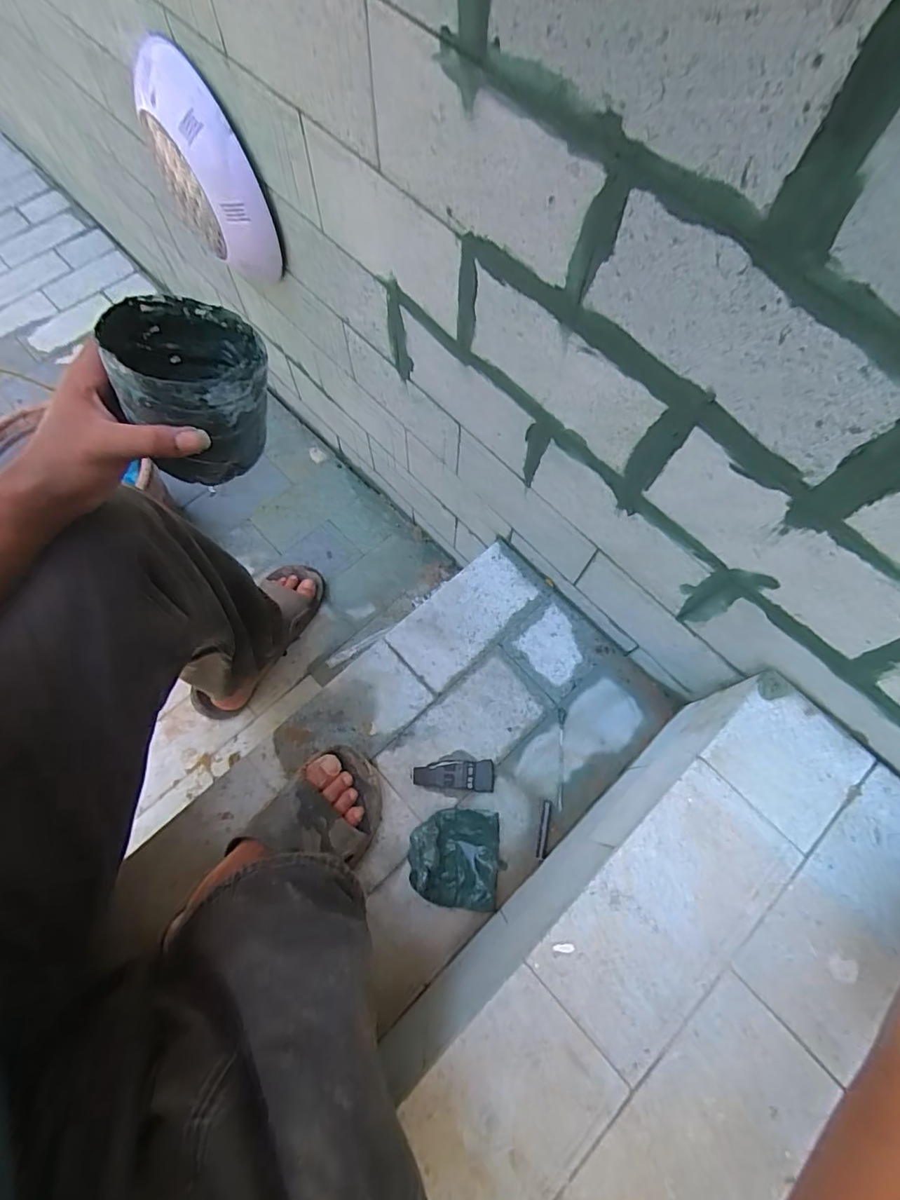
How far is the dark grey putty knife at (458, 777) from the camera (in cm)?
57.8
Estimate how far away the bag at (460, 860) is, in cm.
53.9
